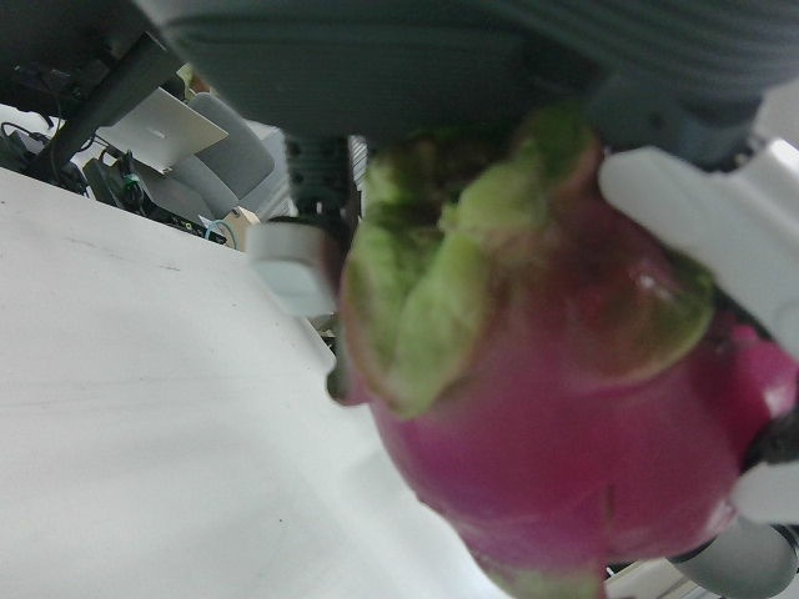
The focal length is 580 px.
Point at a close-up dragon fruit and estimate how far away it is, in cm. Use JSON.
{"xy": [558, 381], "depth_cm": 9.5}
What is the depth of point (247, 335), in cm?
106.2
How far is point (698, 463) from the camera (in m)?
0.10
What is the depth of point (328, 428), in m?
1.07
